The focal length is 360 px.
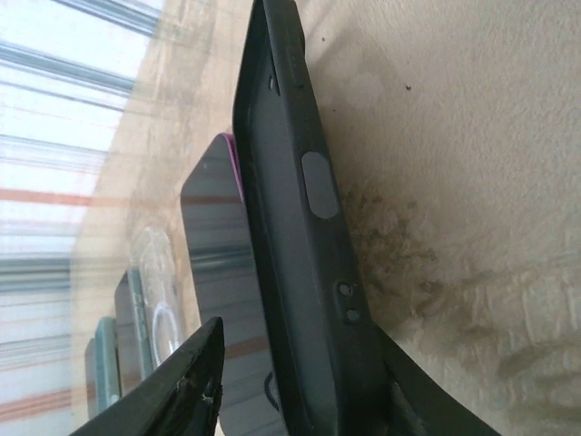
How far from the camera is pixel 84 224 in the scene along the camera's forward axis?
0.61 m

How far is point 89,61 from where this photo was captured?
13.84 inches

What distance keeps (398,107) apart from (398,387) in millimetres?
83

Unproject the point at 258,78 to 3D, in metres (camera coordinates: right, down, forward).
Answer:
(-0.013, -0.060, 0.155)

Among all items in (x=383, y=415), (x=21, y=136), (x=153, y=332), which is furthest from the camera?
(x=21, y=136)

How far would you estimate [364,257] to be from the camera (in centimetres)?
12.3

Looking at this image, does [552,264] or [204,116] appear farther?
[204,116]

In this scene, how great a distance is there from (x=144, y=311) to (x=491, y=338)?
11.22 inches

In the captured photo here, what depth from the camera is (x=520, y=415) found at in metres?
0.08

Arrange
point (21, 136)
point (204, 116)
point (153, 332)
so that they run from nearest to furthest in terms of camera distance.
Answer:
point (204, 116), point (153, 332), point (21, 136)

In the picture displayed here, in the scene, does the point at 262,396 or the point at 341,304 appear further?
the point at 262,396

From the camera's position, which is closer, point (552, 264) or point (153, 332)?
point (552, 264)

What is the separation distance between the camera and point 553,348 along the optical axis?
0.260 feet

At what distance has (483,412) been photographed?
0.296 ft

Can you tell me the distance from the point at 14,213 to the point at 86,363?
0.918 feet

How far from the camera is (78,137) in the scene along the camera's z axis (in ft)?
1.46

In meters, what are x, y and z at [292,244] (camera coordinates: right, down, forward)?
(0.002, 0.011, 0.131)

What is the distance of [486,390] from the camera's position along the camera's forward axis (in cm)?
9.0

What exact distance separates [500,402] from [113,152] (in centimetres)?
47.7

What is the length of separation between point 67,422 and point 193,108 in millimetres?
727

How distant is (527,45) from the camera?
86 millimetres

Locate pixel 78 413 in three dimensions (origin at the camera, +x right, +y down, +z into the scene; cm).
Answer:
(-34.5, 32.5, 58.3)

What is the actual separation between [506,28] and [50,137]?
489mm
